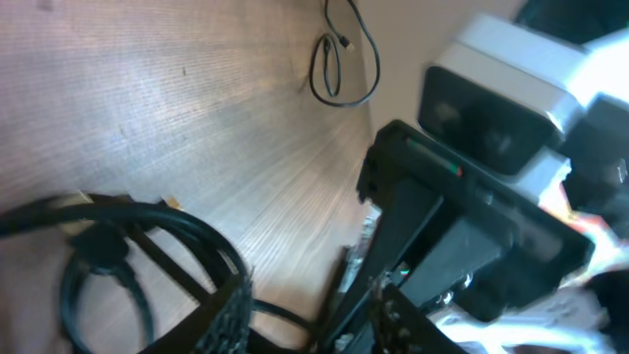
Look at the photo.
Operator: How far off is the spot at pixel (155, 190) from whoever took this picture?
Robot: Close to 22.8 cm.
Operator: which one is more distant the spot at pixel (382, 223) or the spot at pixel (173, 64)
Robot: The spot at pixel (173, 64) is the more distant one.
Operator: How far is the spot at pixel (158, 298) from me, looking through this camera?
Robot: The spot at pixel (158, 298) sits about 22.7 cm away.
Operator: What's the camera depth reading for the spot at pixel (516, 154)?
Robot: Roughly 9.8 cm from the viewpoint.
Operator: What's the depth of the spot at pixel (568, 110) in this frame?
Robot: About 8.0 cm from the camera.
Operator: What distance separates the spot at pixel (534, 196) from the camera?
Robot: 13.1 cm.
